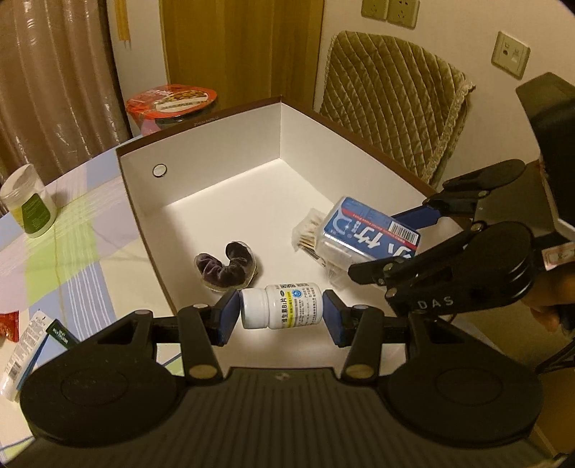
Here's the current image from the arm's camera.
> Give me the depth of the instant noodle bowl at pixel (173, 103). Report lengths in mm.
394
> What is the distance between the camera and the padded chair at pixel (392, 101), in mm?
581
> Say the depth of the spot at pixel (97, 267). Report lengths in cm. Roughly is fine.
29
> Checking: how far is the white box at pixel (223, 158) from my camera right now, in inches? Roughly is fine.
15
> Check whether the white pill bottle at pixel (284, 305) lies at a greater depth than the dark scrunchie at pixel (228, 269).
no
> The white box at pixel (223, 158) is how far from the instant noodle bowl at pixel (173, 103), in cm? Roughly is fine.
15
